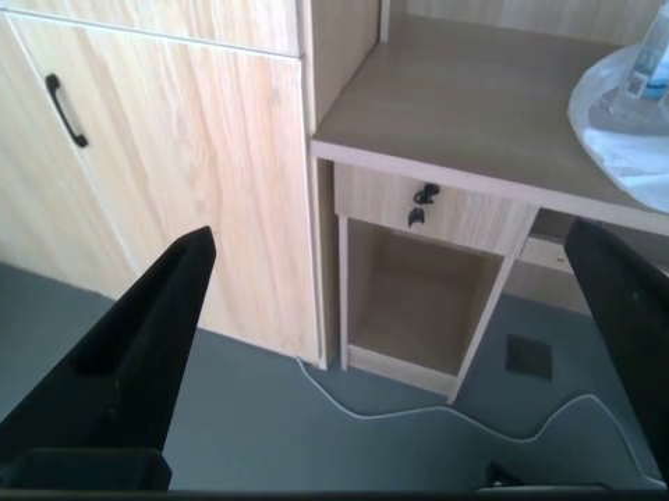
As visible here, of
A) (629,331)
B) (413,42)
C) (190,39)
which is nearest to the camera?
(629,331)

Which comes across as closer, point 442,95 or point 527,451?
point 442,95

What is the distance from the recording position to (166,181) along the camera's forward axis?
772 mm

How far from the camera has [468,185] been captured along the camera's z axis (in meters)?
0.59

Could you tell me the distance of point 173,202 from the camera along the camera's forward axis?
2.637 ft

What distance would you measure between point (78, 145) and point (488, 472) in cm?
99.1

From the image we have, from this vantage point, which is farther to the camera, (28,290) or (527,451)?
(28,290)

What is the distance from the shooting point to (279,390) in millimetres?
1070

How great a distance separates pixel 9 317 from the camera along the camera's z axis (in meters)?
1.17

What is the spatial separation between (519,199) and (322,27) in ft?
1.05

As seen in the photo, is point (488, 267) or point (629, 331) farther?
point (488, 267)

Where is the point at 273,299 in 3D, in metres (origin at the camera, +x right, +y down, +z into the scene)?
(-0.121, 0.100, 0.919)

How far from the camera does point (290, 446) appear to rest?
995 millimetres

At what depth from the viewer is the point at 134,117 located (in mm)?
696

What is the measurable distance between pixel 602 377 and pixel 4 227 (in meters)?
1.44

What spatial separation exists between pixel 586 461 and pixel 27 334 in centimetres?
133.2

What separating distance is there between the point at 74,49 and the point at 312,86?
34.0 centimetres

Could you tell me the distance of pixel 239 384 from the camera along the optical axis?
3.535 ft

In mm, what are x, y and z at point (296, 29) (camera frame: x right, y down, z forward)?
(-44, -250, 528)

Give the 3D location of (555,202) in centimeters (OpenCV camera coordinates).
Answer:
(27.2, -5.9, 56.4)

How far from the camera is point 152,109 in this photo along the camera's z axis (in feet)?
2.21

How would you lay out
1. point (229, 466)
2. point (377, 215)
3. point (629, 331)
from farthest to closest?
point (229, 466), point (377, 215), point (629, 331)

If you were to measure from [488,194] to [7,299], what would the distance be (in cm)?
122.6
